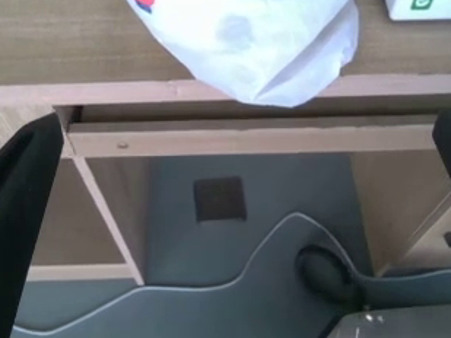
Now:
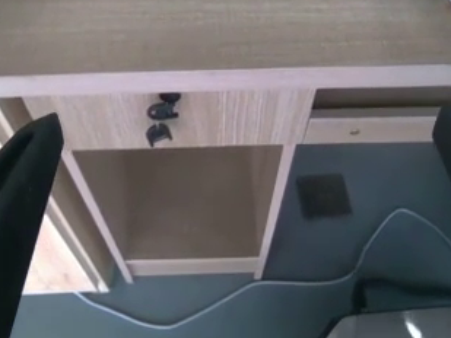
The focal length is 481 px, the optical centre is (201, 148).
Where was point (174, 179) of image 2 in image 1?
[58, 184]
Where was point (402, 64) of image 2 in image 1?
[109, 81]
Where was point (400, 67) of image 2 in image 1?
[107, 84]
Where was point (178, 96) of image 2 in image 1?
out of view
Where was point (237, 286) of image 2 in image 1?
[118, 292]
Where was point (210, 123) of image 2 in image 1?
out of view
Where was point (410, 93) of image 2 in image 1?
[174, 106]
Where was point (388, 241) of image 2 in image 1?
[279, 245]
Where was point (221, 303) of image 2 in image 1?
[102, 308]
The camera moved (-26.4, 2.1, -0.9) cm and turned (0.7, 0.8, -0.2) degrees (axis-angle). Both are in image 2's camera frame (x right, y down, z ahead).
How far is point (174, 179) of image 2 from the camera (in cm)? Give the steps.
Match in image 1: (58, 184)
Lens distortion: small
Corrected for the turn = (58, 184) rotated by (-0.7, -0.8, 0.2) degrees = (50, 190)
Disparity in x = 50 - 174 = -124 px
Pixels from centre = 50 - 201 = -151 px
Depth = (focal length * move right - pixels from centre * move ahead) / disparity = (481 * (-26.4) - (-151) * (-0.9)) / (-124) = (-12698.4 - 135.9) / (-124) = -12834.3 / (-124) = 103.5 cm
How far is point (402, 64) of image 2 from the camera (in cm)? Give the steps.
Match in image 1: (109, 81)
Lens distortion: small
Corrected for the turn = (109, 81) rotated by (-0.7, -0.8, 0.2) degrees = (102, 86)
Disparity in x = 102 - 402 = -300 px
Pixels from centre = 102 - 201 = -99 px
Depth = (focal length * move right - pixels from centre * move ahead) / disparity = (481 * (-26.4) - (-99) * (-0.9)) / (-300) = (-12698.4 - 89.1) / (-300) = -12787.5 / (-300) = 42.6 cm
